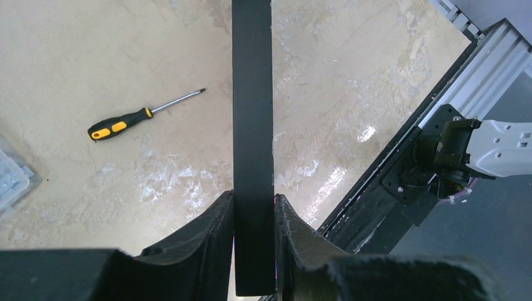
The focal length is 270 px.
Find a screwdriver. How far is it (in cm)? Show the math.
Pixel: (111, 126)
Endpoints: (89, 136), (205, 89)
Span in pixels = √((205 − 89)² + (136 − 89)²) = 125 px
True span ≈ 19.9 cm
Distance from the camera = focal length × true span ÷ span in pixels = 270 × 19.9 ÷ 125 = 43.0 cm
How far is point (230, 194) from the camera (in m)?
0.136
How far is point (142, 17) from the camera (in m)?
0.459
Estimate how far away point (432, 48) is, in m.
0.505
